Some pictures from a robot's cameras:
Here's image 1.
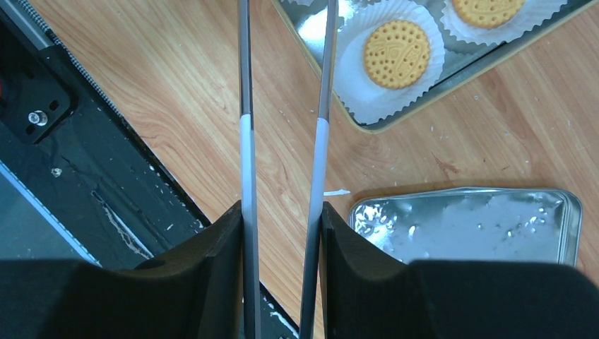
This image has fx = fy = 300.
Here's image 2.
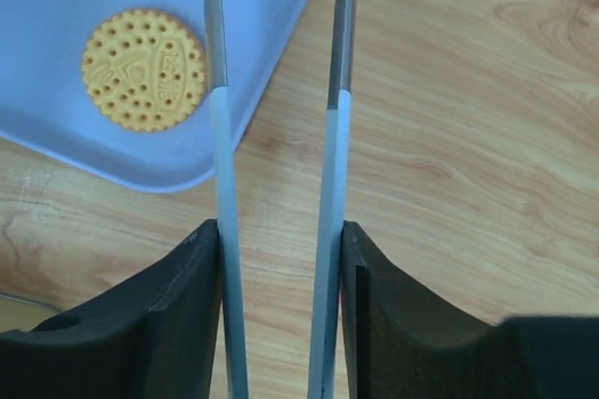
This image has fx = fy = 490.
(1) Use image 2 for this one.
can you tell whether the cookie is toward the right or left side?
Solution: left
